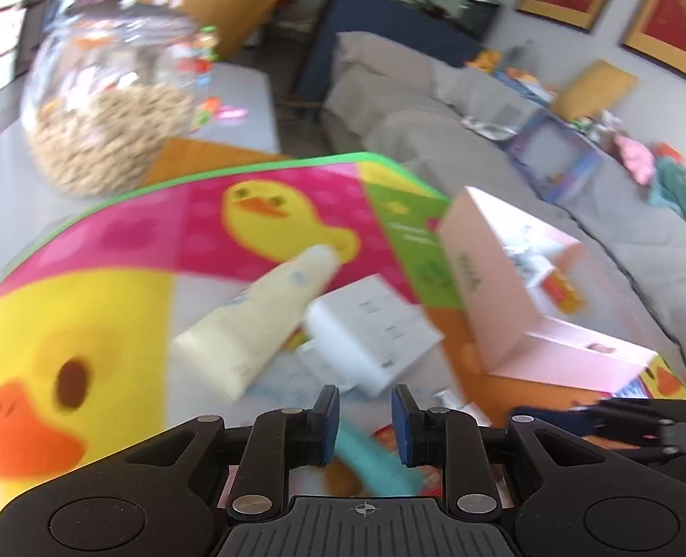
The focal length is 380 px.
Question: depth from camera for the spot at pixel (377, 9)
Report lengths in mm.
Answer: 1739mm.

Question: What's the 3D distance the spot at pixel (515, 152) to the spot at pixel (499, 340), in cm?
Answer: 136.8cm.

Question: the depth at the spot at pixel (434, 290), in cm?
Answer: 33.5cm.

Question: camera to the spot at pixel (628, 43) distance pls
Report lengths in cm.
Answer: 108.6cm.

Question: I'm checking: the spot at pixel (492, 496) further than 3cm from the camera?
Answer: Yes.

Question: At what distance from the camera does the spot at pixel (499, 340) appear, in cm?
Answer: 26.9cm.

